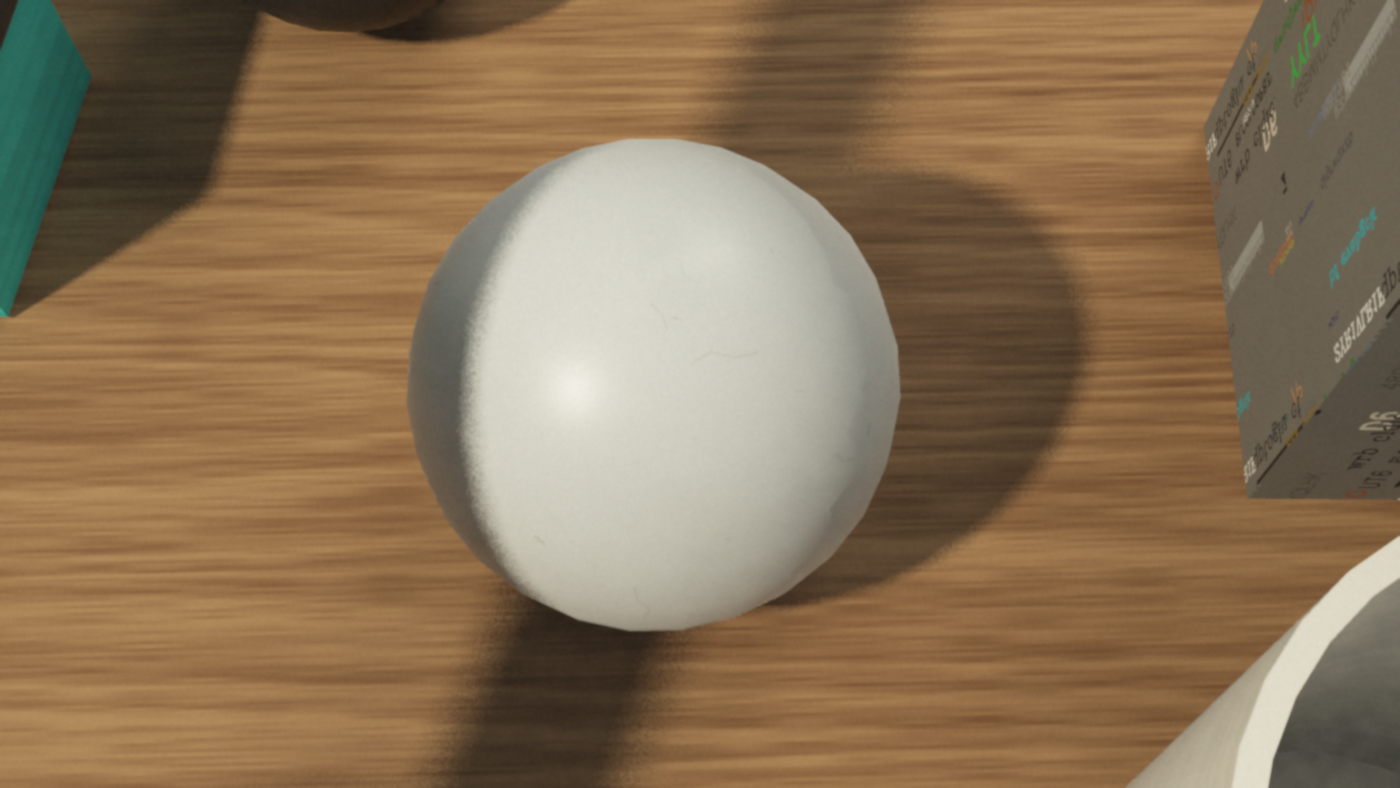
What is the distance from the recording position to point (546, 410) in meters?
0.22

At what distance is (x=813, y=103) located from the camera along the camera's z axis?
0.31m

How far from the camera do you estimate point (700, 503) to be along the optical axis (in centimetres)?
22.4

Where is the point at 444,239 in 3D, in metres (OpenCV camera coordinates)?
(-0.041, -0.025, 0.300)

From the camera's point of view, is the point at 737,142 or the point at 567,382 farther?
the point at 737,142

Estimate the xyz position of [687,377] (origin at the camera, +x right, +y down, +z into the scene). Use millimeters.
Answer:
(-1, -2, 221)

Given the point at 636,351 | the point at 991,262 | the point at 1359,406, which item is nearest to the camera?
the point at 636,351

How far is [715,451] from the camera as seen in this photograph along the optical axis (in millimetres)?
222

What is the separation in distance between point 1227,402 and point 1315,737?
2.25 inches

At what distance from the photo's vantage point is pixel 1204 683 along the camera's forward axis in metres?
0.27

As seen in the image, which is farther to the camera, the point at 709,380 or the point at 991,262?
the point at 991,262

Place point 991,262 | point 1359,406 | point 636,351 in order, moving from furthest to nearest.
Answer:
point 991,262 → point 1359,406 → point 636,351

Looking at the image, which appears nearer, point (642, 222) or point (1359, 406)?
point (642, 222)

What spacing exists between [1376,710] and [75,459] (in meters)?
0.19

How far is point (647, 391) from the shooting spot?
0.722 feet

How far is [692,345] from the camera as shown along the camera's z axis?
0.22 metres

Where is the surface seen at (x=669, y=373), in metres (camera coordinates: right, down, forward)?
(-0.004, -0.002, 0.220)

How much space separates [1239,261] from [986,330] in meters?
0.04

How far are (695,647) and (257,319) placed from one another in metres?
0.09

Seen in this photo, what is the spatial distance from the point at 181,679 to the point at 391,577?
33mm

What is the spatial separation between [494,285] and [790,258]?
0.04m

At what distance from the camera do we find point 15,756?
267 millimetres

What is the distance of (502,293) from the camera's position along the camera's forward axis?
0.747 feet
